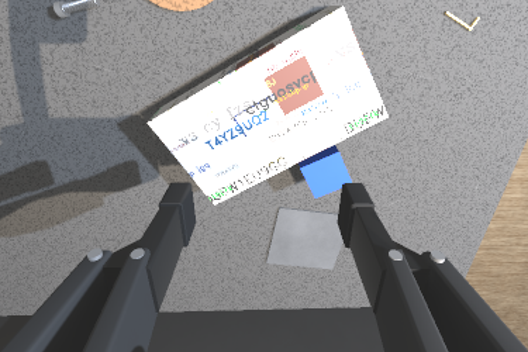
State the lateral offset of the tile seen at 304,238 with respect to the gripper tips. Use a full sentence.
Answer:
The left/right gap between the gripper fingers and the tile seen at 304,238 measures 0.049 meters right.
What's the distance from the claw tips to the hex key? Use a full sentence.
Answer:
Measured from the fingertips, the hex key is 0.262 meters away.
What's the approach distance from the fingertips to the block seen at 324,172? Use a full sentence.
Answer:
Along the gripper's pointing direction, the block seen at 324,172 lies ahead of the fingertips by 0.126 meters.
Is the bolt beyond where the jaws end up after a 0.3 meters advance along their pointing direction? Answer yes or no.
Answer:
no
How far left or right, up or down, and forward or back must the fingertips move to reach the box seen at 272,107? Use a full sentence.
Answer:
My fingers reach the box seen at 272,107 once I move 0.005 meters right, 0.014 meters up and 0.120 meters forward.
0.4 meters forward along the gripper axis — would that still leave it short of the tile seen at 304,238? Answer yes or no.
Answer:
no
